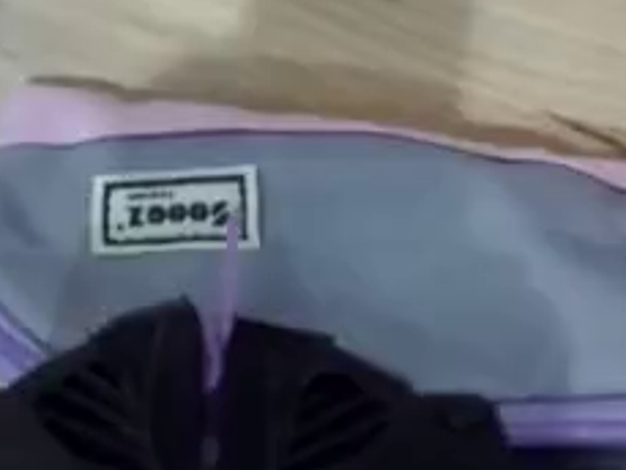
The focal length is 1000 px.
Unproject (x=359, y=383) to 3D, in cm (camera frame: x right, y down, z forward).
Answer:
(0.7, 2.3, 15.7)

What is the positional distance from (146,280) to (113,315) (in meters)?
0.011

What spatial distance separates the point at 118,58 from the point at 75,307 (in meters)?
0.088

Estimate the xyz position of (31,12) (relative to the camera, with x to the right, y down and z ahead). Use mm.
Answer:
(-78, -62, 271)

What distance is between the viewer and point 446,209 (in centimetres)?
23.2

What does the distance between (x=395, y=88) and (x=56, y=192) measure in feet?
0.334

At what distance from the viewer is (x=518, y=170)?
0.246 m

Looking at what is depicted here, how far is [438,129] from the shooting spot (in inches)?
11.30

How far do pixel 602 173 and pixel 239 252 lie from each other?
102 millimetres

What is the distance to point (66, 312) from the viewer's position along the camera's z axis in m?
0.217

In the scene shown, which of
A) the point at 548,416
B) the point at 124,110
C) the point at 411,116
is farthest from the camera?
the point at 411,116

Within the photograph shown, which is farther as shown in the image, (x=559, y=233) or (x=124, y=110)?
(x=124, y=110)

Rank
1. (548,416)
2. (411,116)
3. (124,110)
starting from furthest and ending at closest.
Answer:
(411,116) > (124,110) > (548,416)

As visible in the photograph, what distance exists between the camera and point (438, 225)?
231 millimetres

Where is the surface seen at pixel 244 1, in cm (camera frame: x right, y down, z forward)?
(-1.9, -6.4, 27.5)

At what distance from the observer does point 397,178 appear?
0.775 ft

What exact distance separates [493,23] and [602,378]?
108 millimetres

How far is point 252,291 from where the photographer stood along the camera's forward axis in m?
0.220

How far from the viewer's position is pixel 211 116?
0.838 feet

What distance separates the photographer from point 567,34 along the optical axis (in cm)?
28.3

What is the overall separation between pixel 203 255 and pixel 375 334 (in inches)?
1.66
